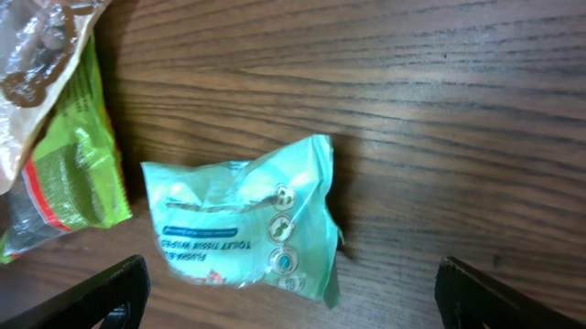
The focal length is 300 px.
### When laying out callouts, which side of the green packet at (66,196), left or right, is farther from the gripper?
Left

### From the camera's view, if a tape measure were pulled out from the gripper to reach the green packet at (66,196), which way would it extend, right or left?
Left

